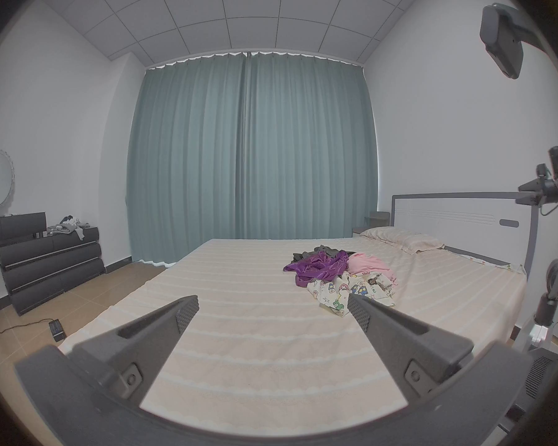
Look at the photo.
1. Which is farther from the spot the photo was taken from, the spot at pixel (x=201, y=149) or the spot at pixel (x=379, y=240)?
the spot at pixel (x=201, y=149)
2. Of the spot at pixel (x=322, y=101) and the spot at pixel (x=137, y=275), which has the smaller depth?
the spot at pixel (x=137, y=275)
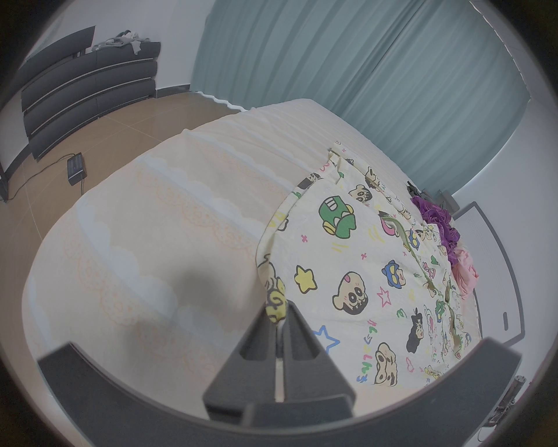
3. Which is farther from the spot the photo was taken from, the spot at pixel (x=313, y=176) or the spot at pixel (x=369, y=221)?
the spot at pixel (x=313, y=176)
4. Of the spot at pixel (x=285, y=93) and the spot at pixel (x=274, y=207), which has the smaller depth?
the spot at pixel (x=274, y=207)
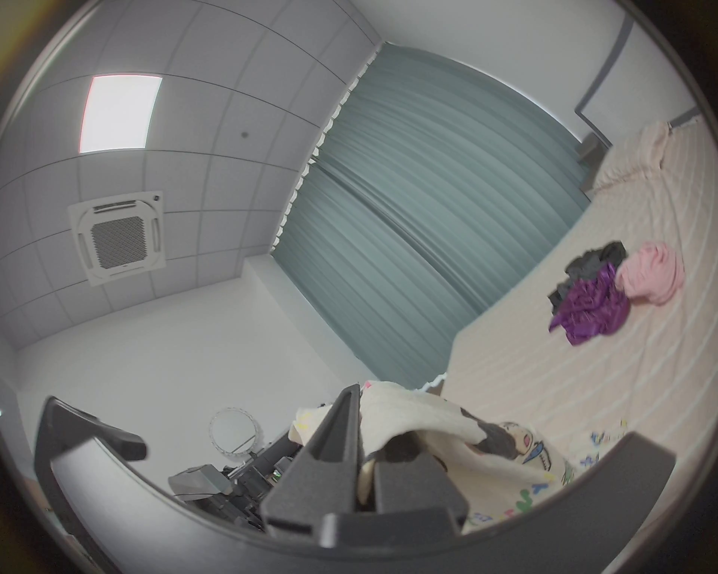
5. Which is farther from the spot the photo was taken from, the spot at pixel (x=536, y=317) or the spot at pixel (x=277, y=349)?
the spot at pixel (x=277, y=349)
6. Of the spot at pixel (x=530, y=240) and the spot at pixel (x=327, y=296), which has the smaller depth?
the spot at pixel (x=530, y=240)
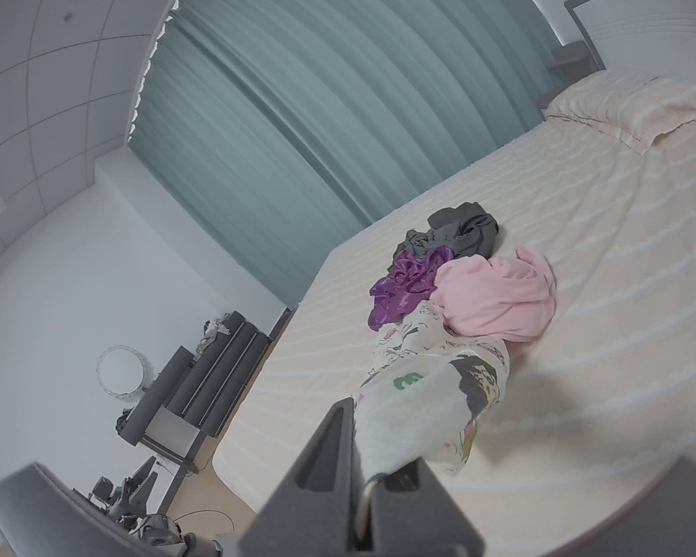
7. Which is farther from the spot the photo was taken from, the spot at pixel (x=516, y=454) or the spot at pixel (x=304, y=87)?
the spot at pixel (x=304, y=87)
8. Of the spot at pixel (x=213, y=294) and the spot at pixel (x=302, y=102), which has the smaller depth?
the spot at pixel (x=302, y=102)
